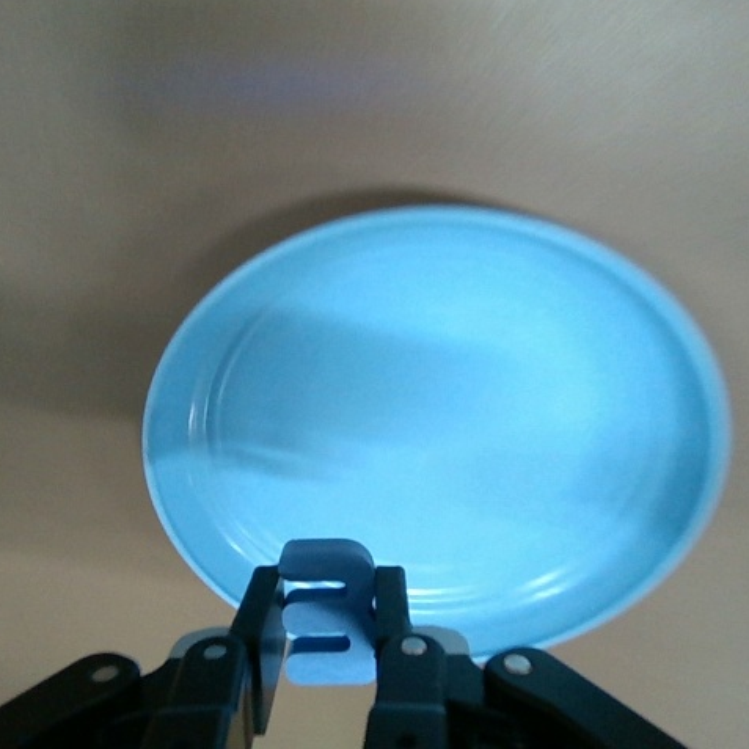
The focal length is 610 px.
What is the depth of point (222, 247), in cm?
19.2
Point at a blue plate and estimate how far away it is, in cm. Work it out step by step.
Location: (462, 391)
Edges: (161, 362), (721, 484)
Apparent span = √((721 − 161)² + (484 − 362)²) = 573 px
Physical span ≈ 18.8 cm
Depth = focal length × physical span / apparent span = 610 × 18.8 / 573 = 20.0 cm
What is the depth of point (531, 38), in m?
0.160
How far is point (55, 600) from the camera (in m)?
0.283
